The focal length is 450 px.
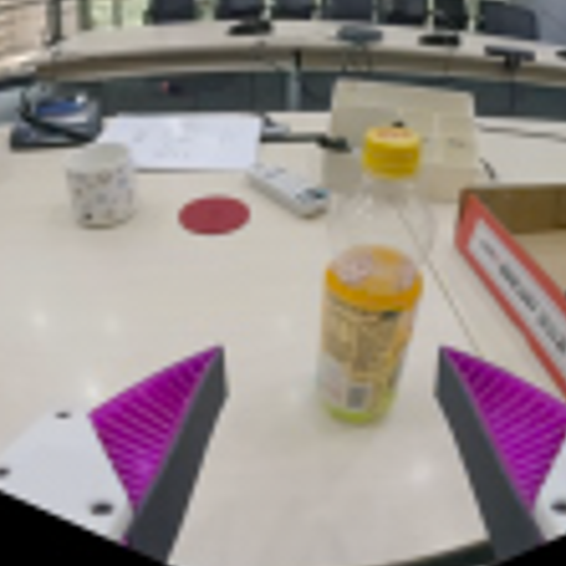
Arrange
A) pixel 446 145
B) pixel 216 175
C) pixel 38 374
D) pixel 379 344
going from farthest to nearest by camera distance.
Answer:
pixel 216 175, pixel 446 145, pixel 38 374, pixel 379 344

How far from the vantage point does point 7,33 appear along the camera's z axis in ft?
12.956

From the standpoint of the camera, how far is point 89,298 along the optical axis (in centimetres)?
42.9

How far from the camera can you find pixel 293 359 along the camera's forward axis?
1.231ft

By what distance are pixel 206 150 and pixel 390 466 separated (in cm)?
57.5

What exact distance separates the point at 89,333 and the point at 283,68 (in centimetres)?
165.0

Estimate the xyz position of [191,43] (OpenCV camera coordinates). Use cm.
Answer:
(-42.6, -101.4, 171.1)

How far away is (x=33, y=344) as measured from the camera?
1.219 ft

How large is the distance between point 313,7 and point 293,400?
17.077 feet

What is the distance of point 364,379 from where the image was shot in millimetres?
284

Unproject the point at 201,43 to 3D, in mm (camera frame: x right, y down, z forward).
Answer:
(-382, -1020, 1724)

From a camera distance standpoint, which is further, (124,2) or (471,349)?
(124,2)

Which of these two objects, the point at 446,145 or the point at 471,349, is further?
the point at 446,145

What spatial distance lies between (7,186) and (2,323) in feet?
1.122

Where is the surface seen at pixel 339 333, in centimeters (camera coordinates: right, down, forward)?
(3.3, 3.2, 26.9)

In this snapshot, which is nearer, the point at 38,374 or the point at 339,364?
the point at 339,364

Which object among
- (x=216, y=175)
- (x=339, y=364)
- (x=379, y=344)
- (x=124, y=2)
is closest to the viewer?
(x=379, y=344)

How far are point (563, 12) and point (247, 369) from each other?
4643mm

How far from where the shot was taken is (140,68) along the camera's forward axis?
5.673 ft

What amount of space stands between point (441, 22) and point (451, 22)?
15.2 centimetres

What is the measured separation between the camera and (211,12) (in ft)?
14.409

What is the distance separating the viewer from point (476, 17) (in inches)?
198.64

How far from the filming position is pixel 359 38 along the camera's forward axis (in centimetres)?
169.4
